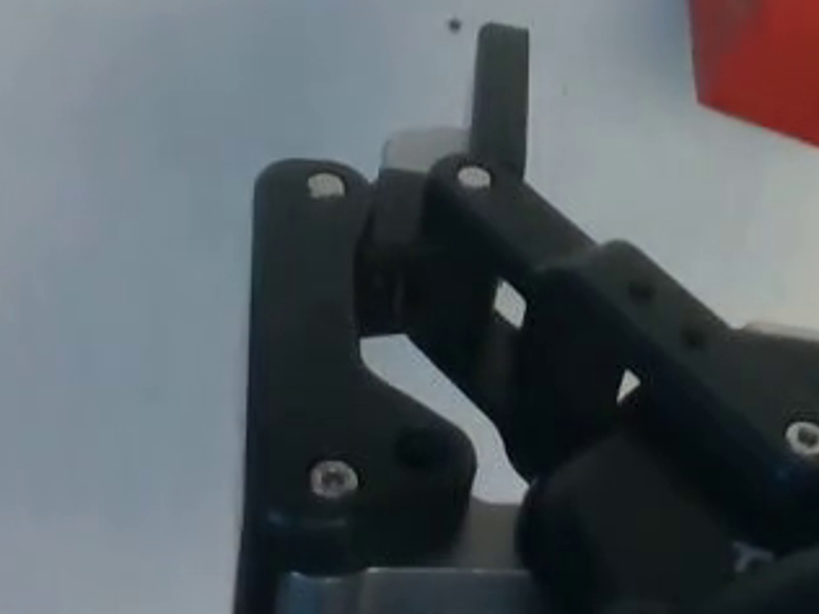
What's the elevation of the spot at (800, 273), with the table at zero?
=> 0.0 centimeters
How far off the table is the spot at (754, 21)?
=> 5.2 centimeters
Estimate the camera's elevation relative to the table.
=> 28.6 centimeters
